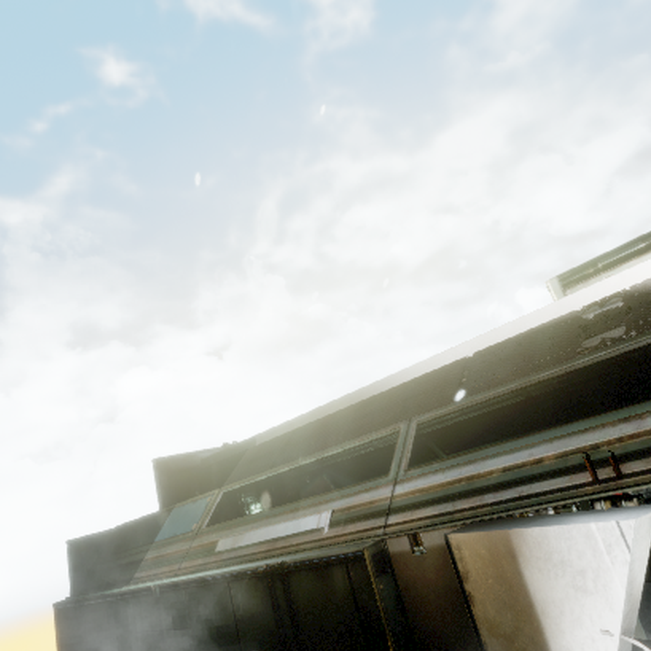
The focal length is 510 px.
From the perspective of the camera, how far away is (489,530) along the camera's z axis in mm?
3193

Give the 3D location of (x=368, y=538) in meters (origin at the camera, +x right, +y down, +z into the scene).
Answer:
(0.37, 1.83, 4.47)

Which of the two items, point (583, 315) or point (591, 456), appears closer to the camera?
point (591, 456)

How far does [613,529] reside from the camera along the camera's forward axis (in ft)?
8.00

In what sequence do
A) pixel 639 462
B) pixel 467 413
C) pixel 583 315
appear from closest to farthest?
pixel 639 462 → pixel 583 315 → pixel 467 413

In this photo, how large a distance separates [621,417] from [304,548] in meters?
3.16

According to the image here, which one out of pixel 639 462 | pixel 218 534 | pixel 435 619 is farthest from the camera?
pixel 218 534

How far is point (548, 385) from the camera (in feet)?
28.2

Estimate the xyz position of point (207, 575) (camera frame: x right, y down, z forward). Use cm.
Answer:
(-129, 274, 575)

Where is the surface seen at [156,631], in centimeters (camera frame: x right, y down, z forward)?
(-206, 373, 646)

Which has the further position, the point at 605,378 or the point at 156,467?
the point at 156,467

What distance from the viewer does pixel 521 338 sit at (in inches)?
249

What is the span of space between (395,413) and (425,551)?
2880mm

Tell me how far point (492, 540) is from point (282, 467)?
3885mm

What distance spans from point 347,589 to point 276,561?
97 cm

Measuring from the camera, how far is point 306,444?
26.7 ft

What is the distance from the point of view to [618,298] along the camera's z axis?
555 centimetres

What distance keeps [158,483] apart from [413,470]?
7544mm

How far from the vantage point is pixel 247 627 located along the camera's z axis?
5.25m

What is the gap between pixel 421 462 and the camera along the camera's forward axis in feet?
39.8

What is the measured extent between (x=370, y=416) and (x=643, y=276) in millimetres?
3877

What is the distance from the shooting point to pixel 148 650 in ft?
21.6

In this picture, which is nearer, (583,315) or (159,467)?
(583,315)
